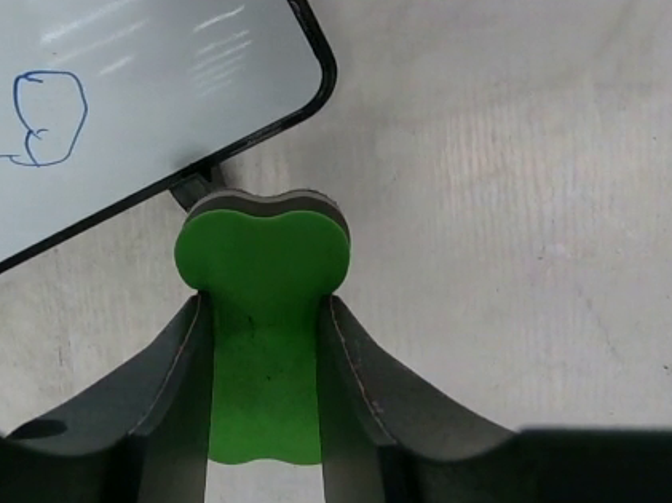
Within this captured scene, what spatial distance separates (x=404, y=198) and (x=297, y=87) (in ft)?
0.213

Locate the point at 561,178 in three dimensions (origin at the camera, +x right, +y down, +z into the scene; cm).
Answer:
(8.8, -2.9, 25.4)

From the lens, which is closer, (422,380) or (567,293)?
(422,380)

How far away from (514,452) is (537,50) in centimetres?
23.7

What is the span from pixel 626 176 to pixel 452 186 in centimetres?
6.5

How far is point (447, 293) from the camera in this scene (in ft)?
0.869

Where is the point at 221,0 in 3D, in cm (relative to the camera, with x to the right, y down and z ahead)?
(-3.8, -8.2, 19.9)

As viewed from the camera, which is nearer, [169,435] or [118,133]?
[169,435]

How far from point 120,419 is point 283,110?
17.7 cm

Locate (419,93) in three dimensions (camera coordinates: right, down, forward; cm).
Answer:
(3.3, -6.3, 25.2)

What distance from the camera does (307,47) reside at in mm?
218

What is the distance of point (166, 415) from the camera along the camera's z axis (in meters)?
0.079

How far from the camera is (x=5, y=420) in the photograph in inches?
11.54

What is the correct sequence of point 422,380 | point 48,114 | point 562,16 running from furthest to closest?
1. point 562,16
2. point 48,114
3. point 422,380

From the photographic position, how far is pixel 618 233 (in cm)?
25.6

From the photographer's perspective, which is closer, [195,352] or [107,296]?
[195,352]

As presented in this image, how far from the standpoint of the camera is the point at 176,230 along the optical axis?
26.9 centimetres

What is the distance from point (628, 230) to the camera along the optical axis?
255 millimetres

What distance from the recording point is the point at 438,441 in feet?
0.232

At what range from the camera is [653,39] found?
0.796 ft

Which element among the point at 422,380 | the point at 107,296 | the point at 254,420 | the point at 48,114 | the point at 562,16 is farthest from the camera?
the point at 107,296

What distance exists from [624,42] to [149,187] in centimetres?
19.1

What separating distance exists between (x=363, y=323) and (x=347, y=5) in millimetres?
131
